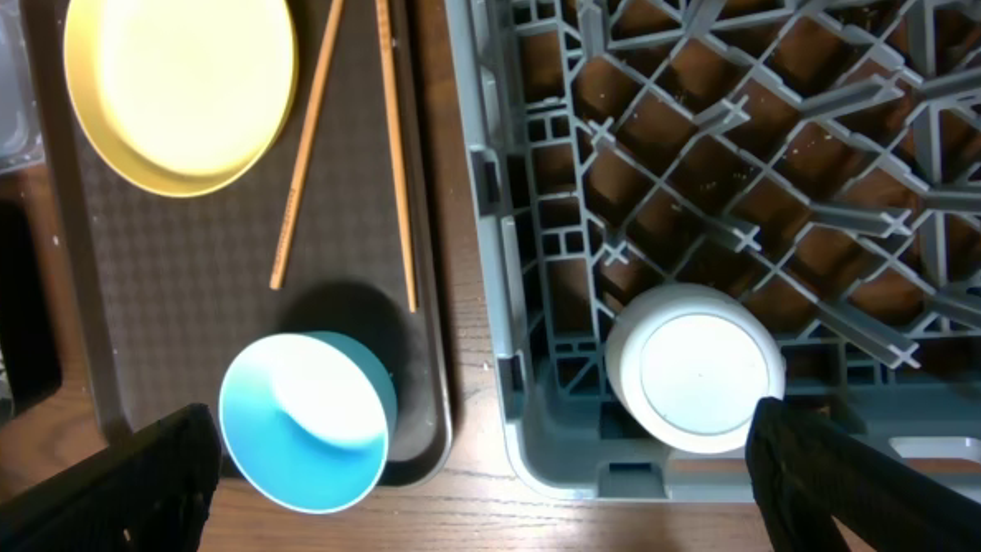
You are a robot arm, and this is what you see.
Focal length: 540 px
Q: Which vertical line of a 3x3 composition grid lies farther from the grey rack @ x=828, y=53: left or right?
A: left
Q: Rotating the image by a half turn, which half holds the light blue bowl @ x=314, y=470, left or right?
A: right
